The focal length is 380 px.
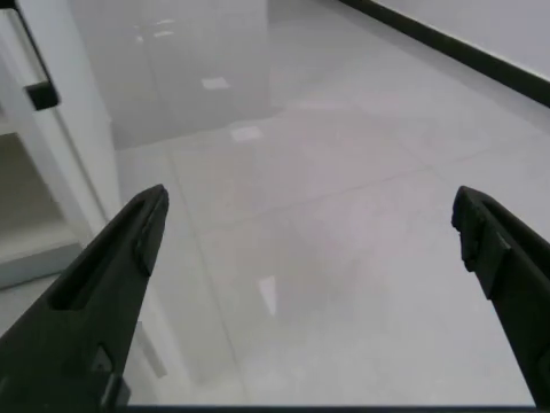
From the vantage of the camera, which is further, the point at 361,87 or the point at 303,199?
the point at 361,87

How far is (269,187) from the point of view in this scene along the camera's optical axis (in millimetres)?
1104

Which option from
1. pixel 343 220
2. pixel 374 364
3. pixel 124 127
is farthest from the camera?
pixel 124 127

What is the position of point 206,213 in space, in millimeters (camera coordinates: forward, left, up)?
(1030, 184, -22)

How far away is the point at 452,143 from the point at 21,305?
1.305 m

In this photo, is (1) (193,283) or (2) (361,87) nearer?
(1) (193,283)

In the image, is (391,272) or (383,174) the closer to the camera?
(391,272)

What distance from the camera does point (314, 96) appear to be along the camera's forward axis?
1.484 m

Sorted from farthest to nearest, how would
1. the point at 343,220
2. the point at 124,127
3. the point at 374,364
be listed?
the point at 124,127 > the point at 343,220 > the point at 374,364

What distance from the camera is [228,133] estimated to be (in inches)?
51.55

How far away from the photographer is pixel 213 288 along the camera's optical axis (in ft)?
2.816

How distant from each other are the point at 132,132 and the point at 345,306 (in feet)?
3.105

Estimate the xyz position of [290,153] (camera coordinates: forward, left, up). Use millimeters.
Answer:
(1222, -52, 171)

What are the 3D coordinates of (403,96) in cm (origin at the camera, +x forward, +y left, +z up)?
(148.2, -51.7, 43.6)

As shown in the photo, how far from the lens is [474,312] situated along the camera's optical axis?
78.6 centimetres

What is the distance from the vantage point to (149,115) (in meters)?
1.299

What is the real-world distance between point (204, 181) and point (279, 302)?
46.8 cm

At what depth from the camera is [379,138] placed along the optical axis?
127.7cm

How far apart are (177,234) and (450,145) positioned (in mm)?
929

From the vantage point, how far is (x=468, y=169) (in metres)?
1.151

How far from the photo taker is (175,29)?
1166mm

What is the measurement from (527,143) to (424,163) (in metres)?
0.396

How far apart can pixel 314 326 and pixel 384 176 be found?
1.804 ft
